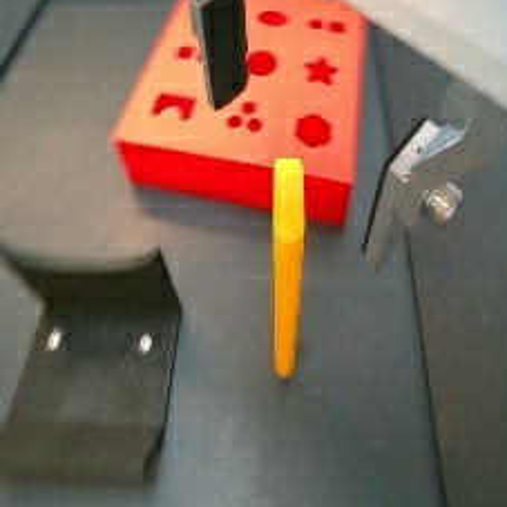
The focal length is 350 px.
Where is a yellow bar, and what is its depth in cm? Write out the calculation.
Location: (289, 217)
Opposite edges: (275, 268), (302, 268)
Size in pixels = 302 - 275 = 27 px
Real size: about 1.4 cm
Distance from the camera = focal length * real size / size in pixels = 350 * 1.4 / 27 = 18.1 cm
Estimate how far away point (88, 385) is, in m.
0.27
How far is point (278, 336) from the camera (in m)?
0.24
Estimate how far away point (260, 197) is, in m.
0.34
